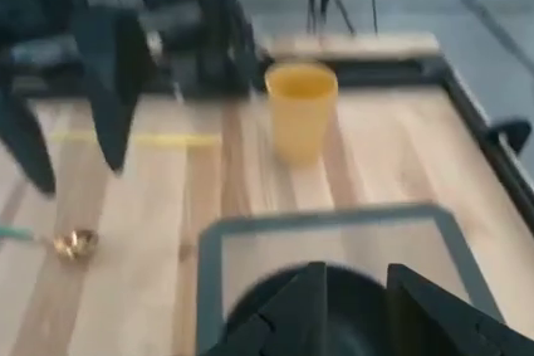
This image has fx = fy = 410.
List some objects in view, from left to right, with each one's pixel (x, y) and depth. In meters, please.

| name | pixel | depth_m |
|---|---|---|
| yellow strip | [162, 140] | 0.529 |
| yellow cup | [302, 96] | 0.482 |

